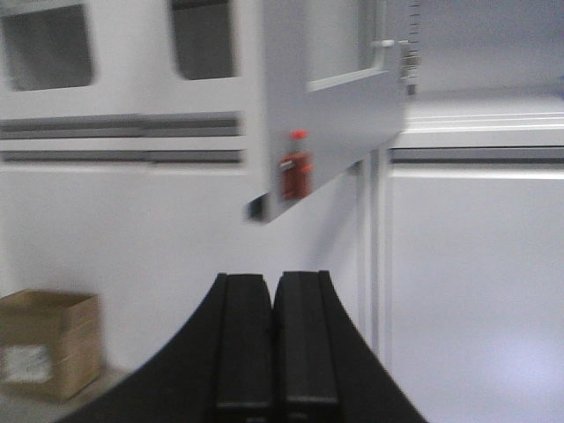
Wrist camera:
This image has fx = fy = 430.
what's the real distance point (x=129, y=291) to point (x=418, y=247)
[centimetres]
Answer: Approx. 60.8 cm.
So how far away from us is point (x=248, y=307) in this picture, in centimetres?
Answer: Approx. 9.9 cm.
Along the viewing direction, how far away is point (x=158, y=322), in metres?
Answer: Approx. 0.943 m.
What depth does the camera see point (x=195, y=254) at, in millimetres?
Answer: Approx. 861 mm.
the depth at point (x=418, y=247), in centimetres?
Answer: Approx. 69.9 cm.
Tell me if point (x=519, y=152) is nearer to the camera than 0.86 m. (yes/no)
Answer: Yes.
